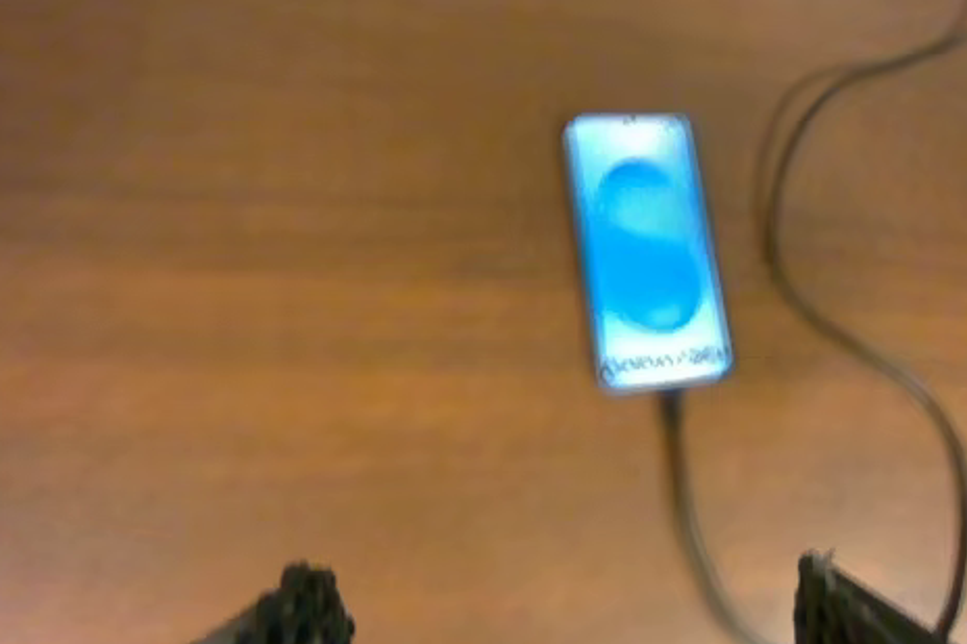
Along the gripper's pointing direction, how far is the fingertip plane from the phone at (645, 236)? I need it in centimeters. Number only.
30.1
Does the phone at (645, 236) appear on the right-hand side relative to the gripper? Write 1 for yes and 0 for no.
1
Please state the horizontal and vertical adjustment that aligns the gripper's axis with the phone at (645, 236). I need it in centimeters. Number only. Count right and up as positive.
[3.9, -3.1]
